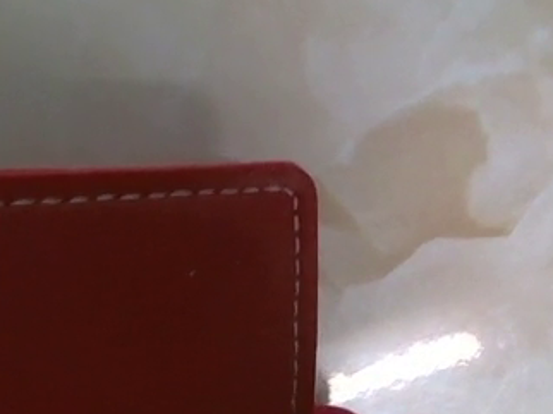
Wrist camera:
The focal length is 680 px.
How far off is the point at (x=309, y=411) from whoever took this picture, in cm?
approximately 10 cm
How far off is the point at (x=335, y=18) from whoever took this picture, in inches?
approximately 4 in
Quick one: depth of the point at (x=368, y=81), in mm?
approximately 109 mm
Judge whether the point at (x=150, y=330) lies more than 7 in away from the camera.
no
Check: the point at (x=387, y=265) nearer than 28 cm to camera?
yes
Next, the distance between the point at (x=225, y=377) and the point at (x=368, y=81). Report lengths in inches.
approximately 2 in
